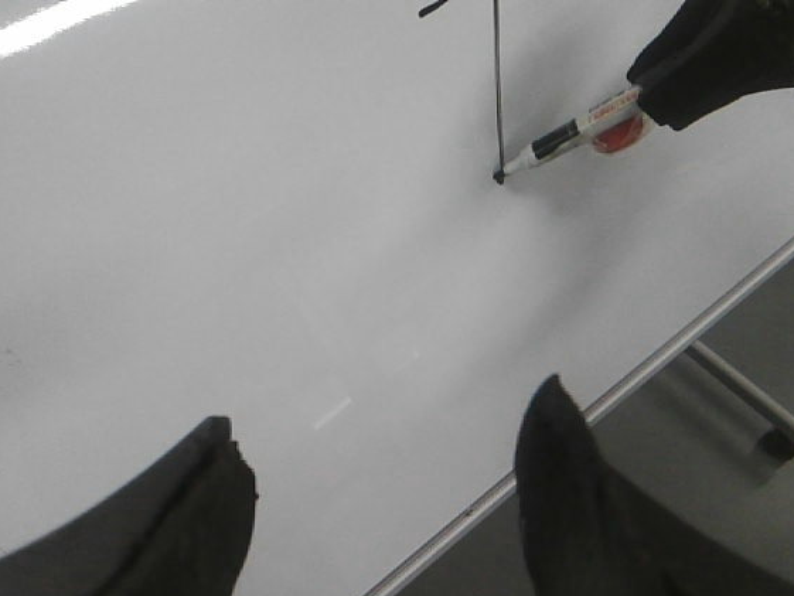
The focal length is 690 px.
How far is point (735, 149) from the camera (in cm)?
52.2
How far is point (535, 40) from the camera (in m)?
0.411
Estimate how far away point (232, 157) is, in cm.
34.2
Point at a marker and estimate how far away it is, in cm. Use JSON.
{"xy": [619, 106], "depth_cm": 36.1}
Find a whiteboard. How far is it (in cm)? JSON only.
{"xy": [204, 208], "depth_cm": 34.2}
